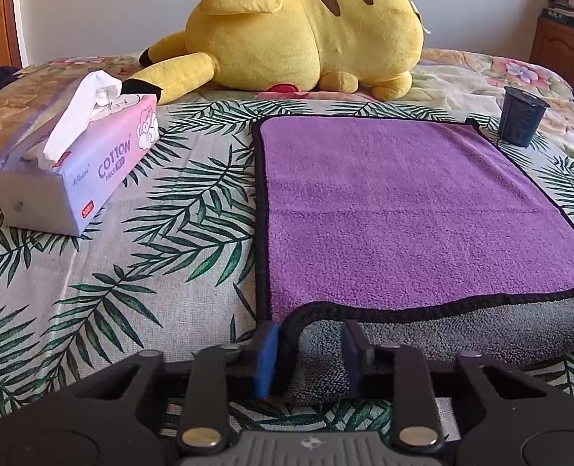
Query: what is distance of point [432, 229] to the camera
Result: 24.1 centimeters, roughly.
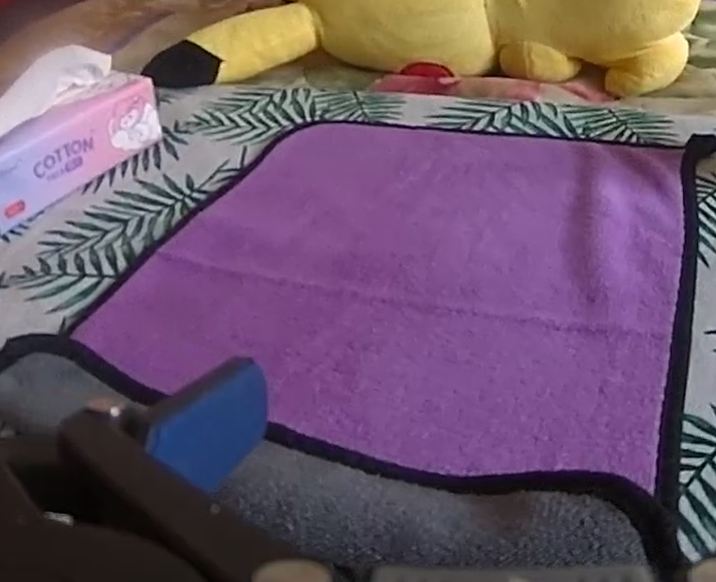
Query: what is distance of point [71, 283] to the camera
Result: 37.7 centimeters, roughly.
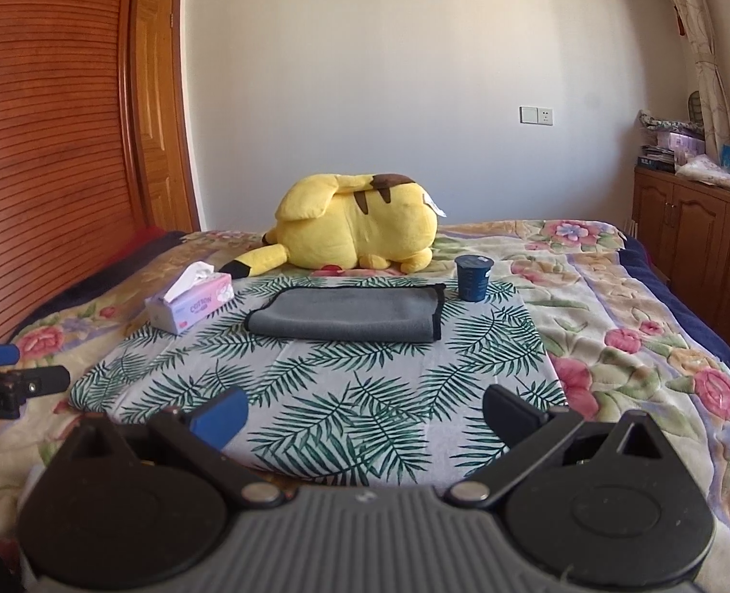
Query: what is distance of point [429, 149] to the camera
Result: 156.1 centimeters, roughly.
